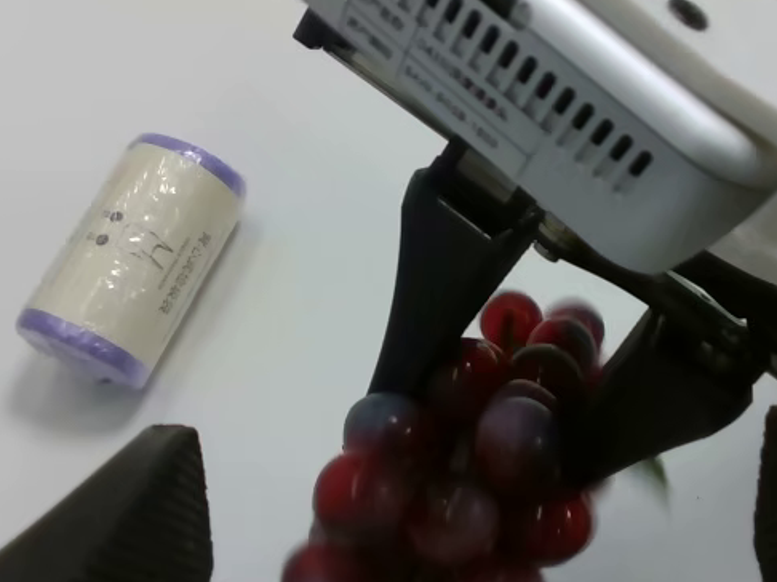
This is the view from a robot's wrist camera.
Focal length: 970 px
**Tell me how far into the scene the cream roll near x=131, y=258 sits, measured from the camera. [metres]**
0.462 metres.

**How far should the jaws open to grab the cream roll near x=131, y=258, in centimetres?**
6.4 centimetres.

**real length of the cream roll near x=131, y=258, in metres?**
0.117 metres.

